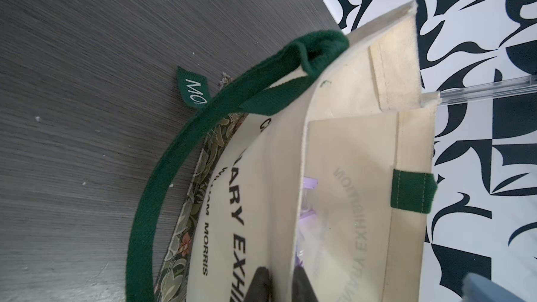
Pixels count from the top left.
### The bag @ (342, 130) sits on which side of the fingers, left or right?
Right.

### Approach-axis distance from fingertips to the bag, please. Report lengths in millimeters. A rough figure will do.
167 mm.

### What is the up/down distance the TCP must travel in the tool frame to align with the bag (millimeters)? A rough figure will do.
Up by 18 mm.

